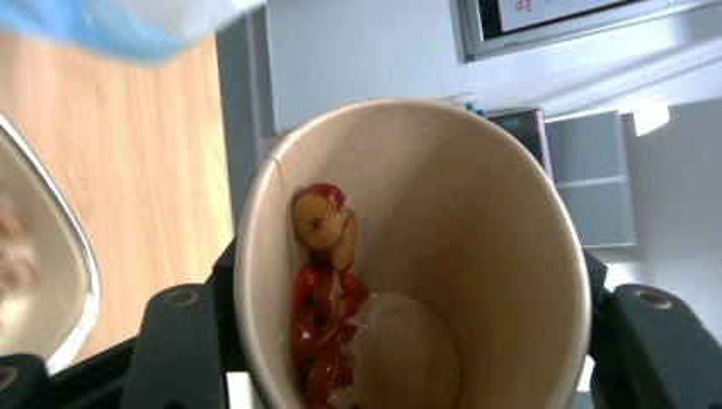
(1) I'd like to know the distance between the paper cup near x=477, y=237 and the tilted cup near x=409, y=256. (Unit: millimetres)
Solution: 37 millimetres
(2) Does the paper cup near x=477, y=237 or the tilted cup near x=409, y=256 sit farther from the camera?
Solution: The tilted cup
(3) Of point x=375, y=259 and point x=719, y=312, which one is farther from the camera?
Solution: Point x=719, y=312
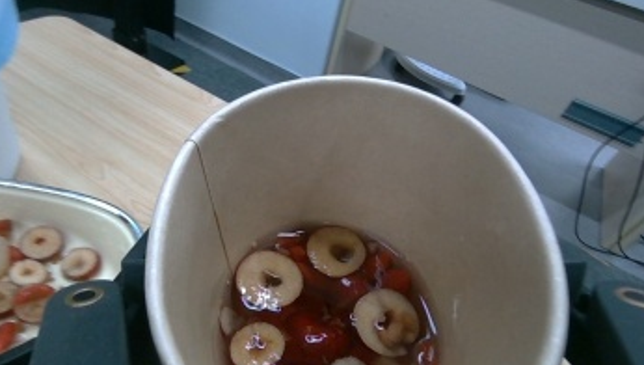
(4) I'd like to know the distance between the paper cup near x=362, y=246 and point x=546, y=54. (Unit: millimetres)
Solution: 1332 millimetres
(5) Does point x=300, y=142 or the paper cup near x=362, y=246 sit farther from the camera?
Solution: The paper cup near x=362, y=246
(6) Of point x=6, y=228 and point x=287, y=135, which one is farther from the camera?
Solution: Point x=6, y=228
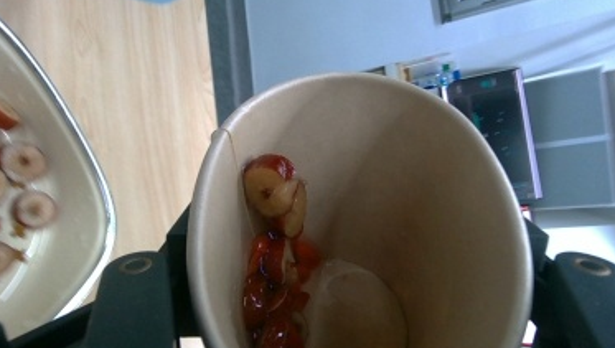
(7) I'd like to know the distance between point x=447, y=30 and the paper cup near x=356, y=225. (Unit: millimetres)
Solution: 1399 millimetres
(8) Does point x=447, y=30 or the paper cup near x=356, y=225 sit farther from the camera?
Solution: Point x=447, y=30
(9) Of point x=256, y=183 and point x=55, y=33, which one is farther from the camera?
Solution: Point x=55, y=33
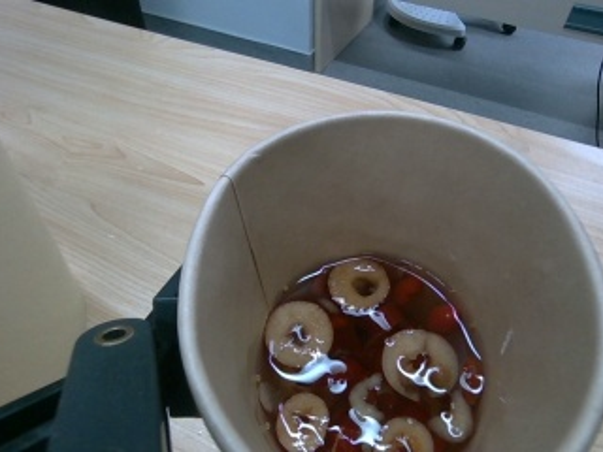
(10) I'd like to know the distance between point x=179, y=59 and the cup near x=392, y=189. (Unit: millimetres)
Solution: 397 millimetres
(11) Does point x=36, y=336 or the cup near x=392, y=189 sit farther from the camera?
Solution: Point x=36, y=336
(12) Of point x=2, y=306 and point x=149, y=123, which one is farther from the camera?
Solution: Point x=149, y=123
